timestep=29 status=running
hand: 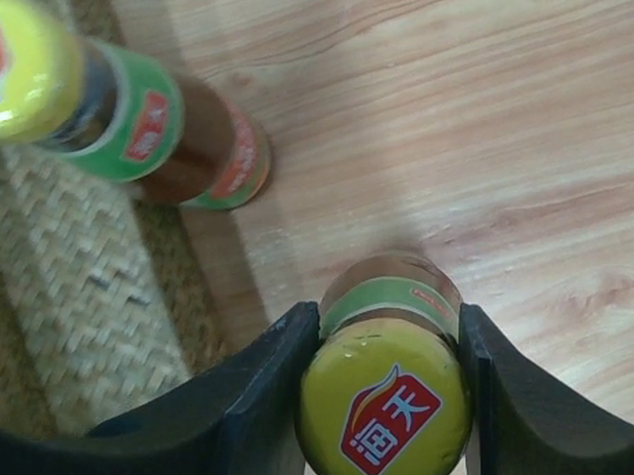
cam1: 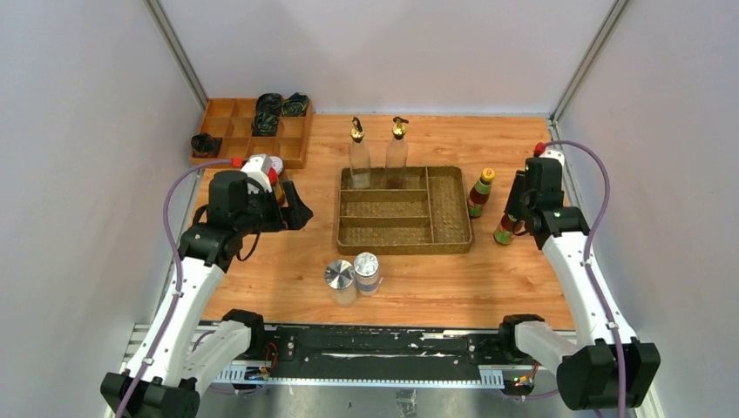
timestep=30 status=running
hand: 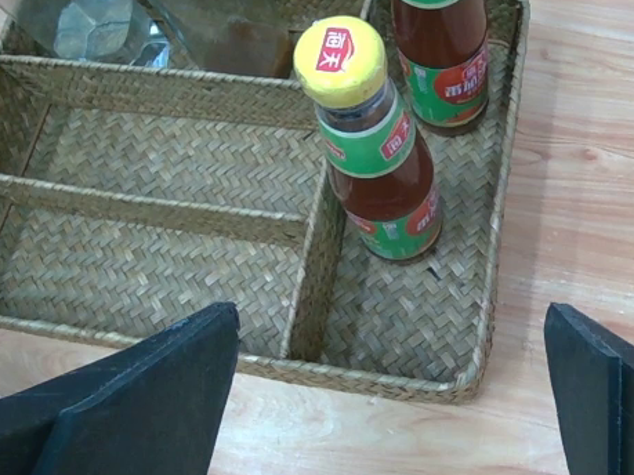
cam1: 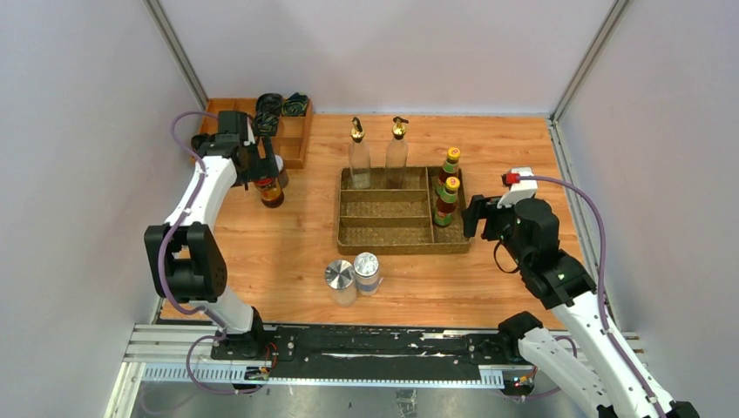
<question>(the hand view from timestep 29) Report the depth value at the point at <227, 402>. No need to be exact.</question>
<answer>Roughly 3 inches.</answer>
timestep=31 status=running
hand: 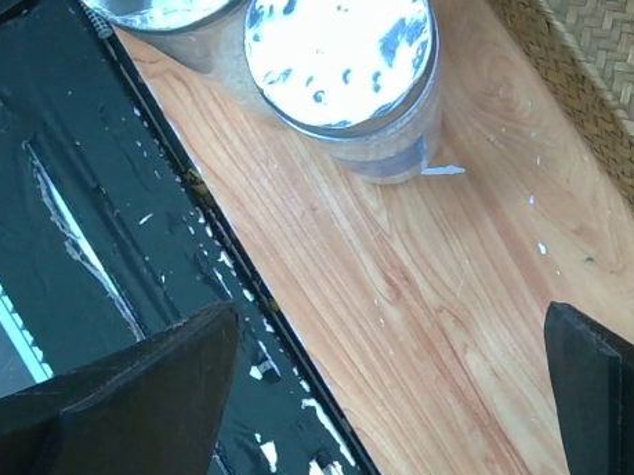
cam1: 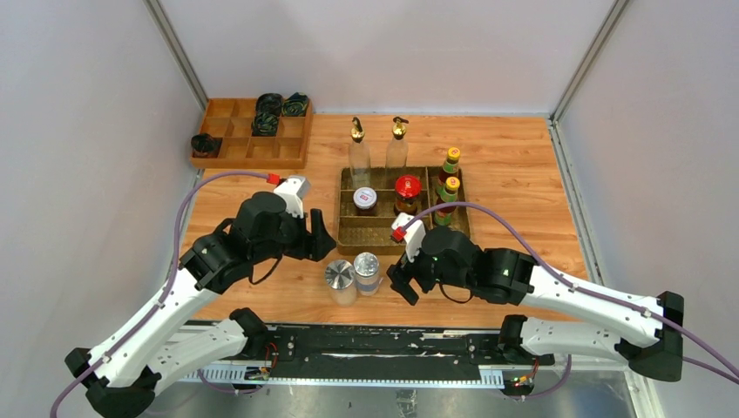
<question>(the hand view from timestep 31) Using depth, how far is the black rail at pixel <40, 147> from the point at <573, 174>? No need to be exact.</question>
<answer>They're about 12 inches apart.</answer>
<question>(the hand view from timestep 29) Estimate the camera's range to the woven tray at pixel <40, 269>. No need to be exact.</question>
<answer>Estimated at 13 inches.</answer>
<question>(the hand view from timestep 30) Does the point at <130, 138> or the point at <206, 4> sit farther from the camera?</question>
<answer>The point at <130, 138> is further away.</answer>
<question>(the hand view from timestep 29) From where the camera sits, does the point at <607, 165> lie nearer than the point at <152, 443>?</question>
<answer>nope</answer>
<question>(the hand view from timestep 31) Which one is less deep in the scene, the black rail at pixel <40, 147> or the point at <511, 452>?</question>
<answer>The point at <511, 452>, by the look of it.</answer>
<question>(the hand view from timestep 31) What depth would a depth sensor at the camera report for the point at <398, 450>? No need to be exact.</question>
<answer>The depth is 12 inches.</answer>
